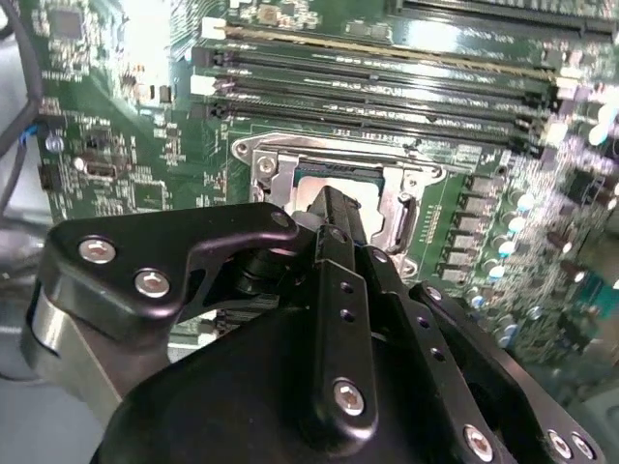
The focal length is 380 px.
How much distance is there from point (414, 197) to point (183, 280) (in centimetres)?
14.1

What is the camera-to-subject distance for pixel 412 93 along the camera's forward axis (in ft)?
0.554

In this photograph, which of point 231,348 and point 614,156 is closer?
point 231,348

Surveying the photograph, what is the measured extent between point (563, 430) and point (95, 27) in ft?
0.681

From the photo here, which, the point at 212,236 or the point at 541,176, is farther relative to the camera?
the point at 541,176

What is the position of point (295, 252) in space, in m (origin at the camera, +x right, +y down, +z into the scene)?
(-0.004, 0.007, 0.111)

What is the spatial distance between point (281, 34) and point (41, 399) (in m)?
0.206

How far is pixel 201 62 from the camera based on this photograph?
14.8 cm

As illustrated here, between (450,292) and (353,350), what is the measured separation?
16.4cm

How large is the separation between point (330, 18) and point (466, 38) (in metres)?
0.058

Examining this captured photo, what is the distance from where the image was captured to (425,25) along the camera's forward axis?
6.19 inches

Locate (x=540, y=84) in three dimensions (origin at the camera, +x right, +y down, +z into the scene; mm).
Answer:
(101, -63, 164)

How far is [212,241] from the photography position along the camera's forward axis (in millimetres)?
90

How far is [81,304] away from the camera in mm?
65

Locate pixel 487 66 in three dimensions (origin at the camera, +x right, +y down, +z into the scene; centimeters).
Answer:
(7.7, -7.1, 16.3)

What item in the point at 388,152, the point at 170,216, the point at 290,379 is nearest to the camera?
the point at 290,379

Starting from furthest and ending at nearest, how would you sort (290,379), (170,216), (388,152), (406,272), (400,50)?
1. (406,272)
2. (388,152)
3. (400,50)
4. (170,216)
5. (290,379)

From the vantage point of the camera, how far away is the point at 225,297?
103mm

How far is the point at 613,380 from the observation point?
197mm

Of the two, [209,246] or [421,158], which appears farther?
[421,158]

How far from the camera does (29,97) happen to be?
0.155 metres

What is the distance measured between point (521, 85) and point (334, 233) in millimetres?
113

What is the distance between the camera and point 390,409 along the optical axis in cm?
7.3
